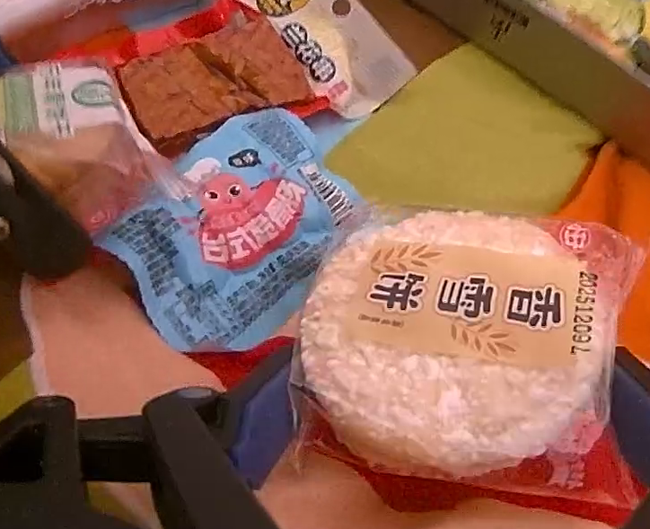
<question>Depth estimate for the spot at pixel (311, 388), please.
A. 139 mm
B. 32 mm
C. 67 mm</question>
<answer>A. 139 mm</answer>
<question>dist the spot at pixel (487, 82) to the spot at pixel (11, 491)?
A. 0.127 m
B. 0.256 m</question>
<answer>B. 0.256 m</answer>
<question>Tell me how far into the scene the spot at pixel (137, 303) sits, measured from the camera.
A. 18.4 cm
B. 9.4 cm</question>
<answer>A. 18.4 cm</answer>
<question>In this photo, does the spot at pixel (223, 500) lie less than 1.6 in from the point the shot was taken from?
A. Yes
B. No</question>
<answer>B. No</answer>
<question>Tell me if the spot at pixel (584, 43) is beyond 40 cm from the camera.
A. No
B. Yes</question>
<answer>A. No</answer>
